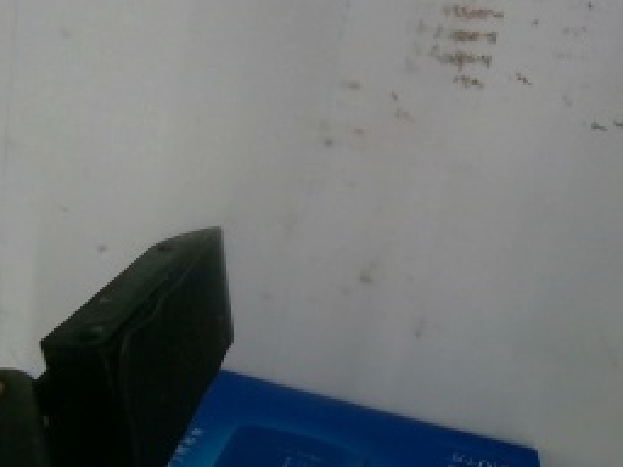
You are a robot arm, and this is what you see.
Q1. what is distance of the spot at pixel (320,334) to the camera
A1. approximately 30.4 centimeters

Q2. depth of the spot at pixel (205,122)
A2. approximately 29.5 centimeters

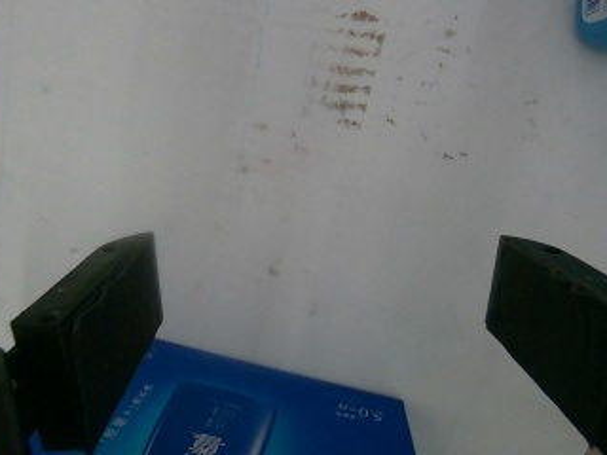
Q3. what is distance of the spot at pixel (40,59) to the camera
A3. approximately 28.2 centimeters

Q4. depth of the spot at pixel (503,406)
A4. approximately 30.9 centimeters

